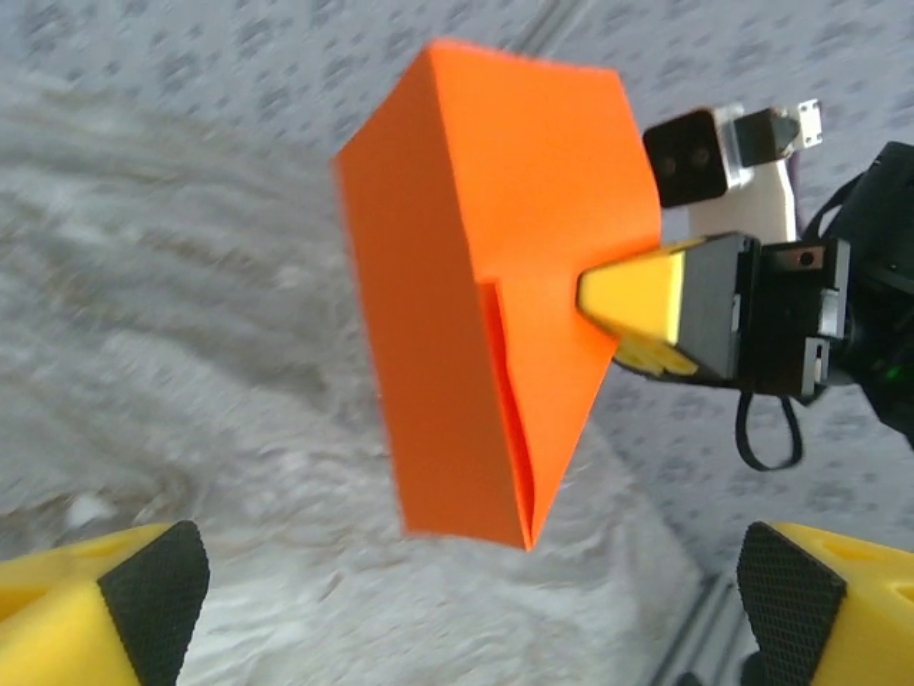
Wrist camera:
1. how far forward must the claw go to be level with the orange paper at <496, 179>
149 millimeters
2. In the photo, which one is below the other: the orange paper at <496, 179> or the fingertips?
the fingertips
